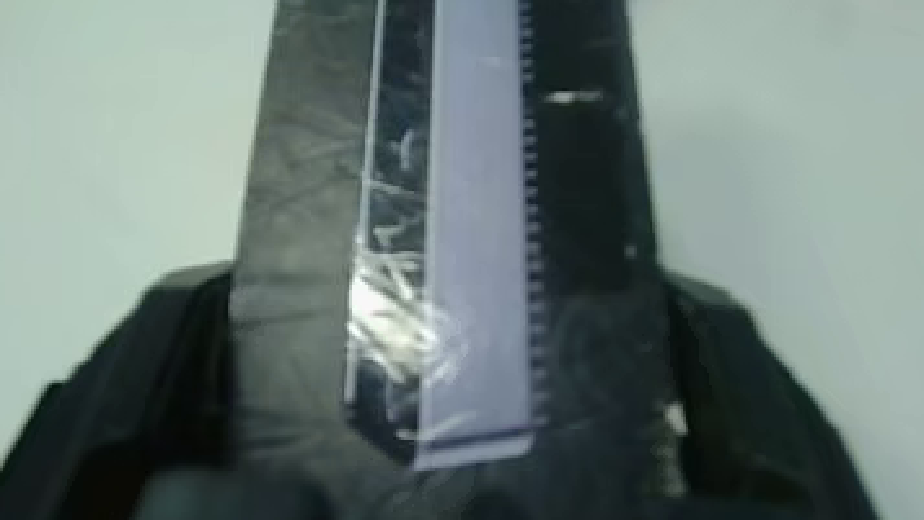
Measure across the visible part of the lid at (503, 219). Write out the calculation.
True span ≈ 5.2 cm
Endpoints: (241, 229), (647, 214)
Span in pixels = √((647 - 241)² + (229 - 214)²) = 406 px
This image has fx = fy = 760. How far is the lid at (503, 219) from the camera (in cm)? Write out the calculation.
Depth = focal length × true span / span in pixels = 760 × 5.2 / 406 = 9.7 cm
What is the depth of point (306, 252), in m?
0.10
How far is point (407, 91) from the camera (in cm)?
10.7
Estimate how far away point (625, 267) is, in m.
0.09
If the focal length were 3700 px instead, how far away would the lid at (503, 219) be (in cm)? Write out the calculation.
Depth = focal length × true span / span in pixels = 3700 × 5.2 / 406 = 47.4 cm
